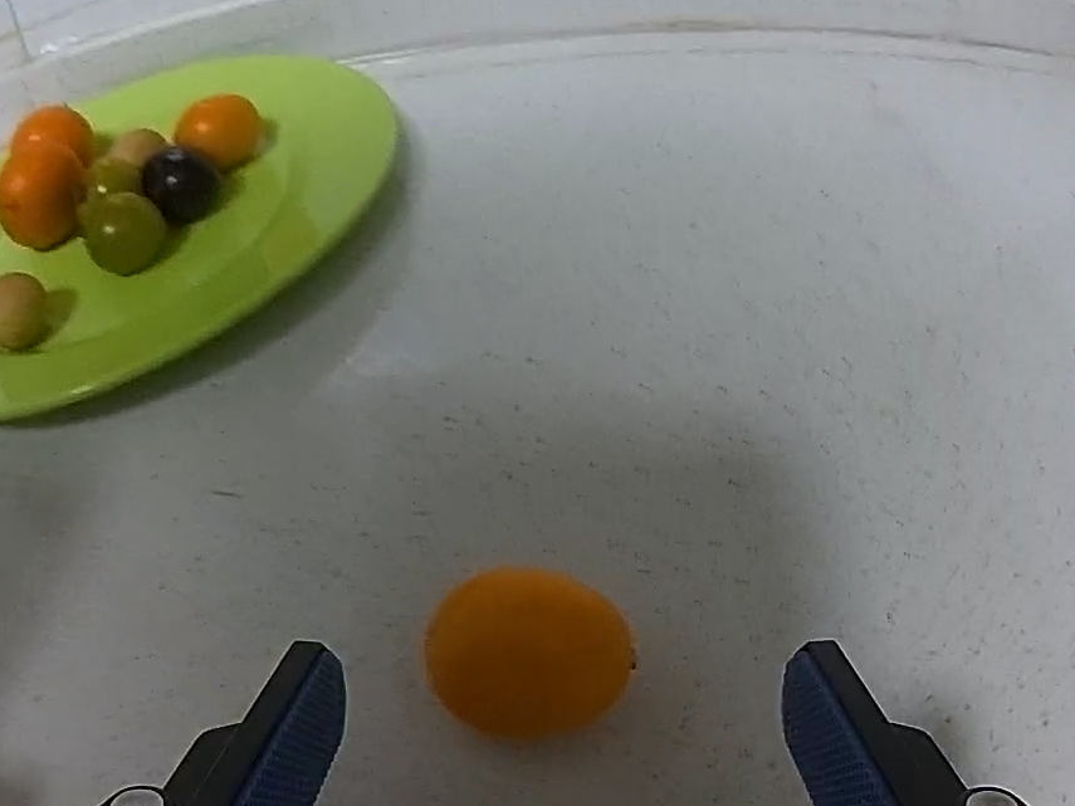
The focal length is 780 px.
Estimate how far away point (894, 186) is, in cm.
26.5
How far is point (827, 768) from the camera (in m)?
0.093
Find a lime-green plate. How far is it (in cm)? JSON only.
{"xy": [332, 130], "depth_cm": 26.6}
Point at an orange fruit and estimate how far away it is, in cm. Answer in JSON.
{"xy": [527, 651], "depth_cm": 12.9}
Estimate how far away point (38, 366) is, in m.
0.197
